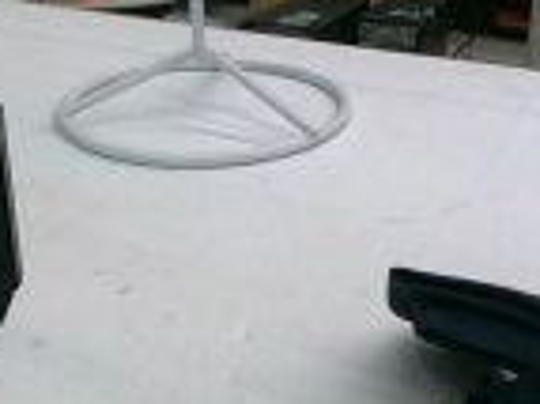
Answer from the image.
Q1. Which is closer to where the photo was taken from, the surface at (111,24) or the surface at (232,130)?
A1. The surface at (232,130) is closer to the camera.

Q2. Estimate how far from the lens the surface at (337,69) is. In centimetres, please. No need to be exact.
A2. Approximately 45cm.

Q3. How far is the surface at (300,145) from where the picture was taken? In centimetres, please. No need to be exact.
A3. Its depth is about 34cm.

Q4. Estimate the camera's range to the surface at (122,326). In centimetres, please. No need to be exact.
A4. 23cm.

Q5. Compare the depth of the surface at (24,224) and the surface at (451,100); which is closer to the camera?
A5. The surface at (24,224) is closer.

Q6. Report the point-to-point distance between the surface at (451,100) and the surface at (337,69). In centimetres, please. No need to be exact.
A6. I get 7cm.

